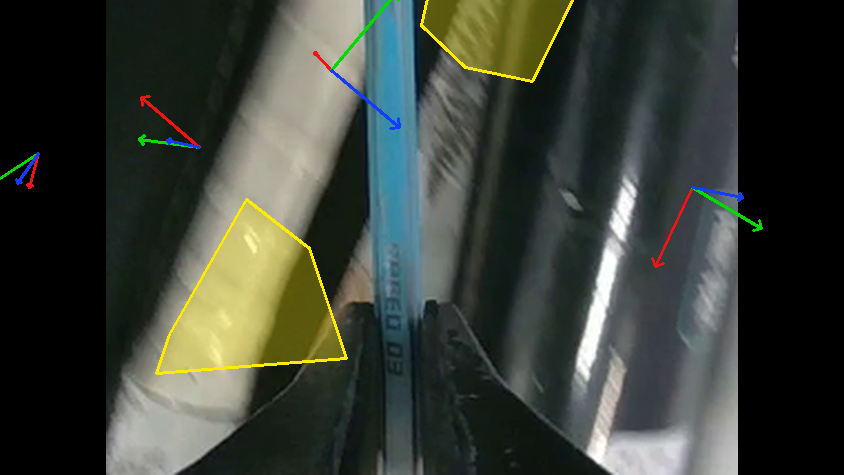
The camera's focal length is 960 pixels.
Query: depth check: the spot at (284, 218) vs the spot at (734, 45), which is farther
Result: spot at (284, 218)
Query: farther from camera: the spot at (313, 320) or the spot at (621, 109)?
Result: spot at (313, 320)
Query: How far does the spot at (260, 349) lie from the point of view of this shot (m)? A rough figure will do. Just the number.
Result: 0.24
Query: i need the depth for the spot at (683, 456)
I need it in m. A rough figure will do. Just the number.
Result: 0.23
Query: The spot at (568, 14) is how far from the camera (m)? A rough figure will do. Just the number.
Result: 0.21
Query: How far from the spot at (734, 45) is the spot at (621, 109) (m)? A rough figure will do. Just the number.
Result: 0.03
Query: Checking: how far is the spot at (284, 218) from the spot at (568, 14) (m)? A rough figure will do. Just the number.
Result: 0.08
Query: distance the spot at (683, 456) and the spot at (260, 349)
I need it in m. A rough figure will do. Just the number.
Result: 0.10
